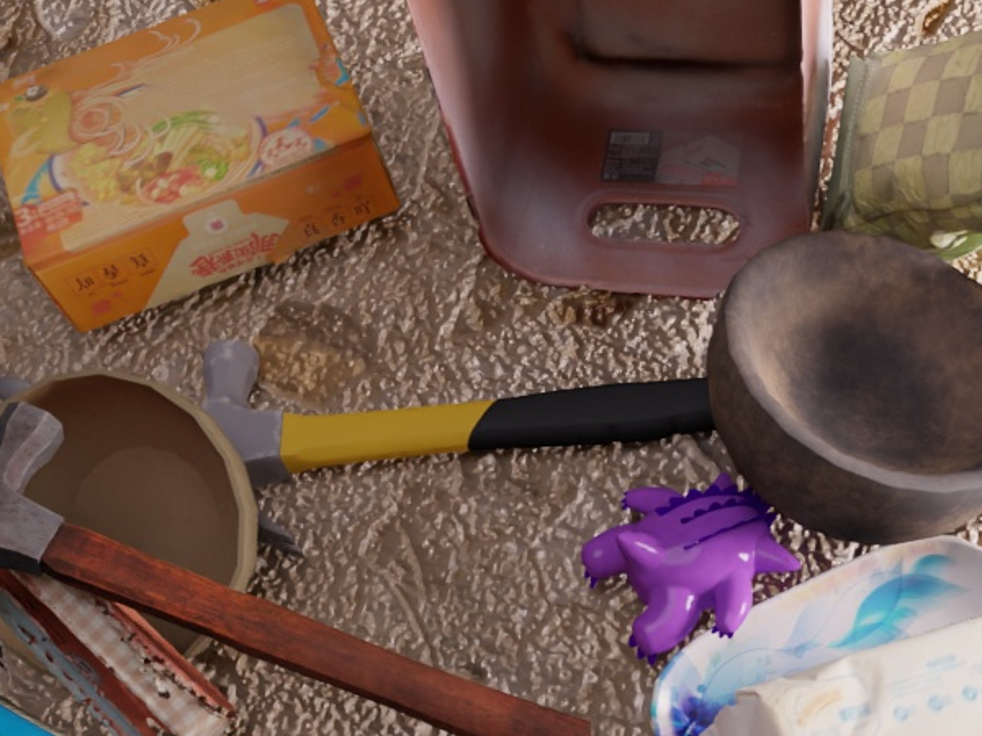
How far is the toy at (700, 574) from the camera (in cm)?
71.5
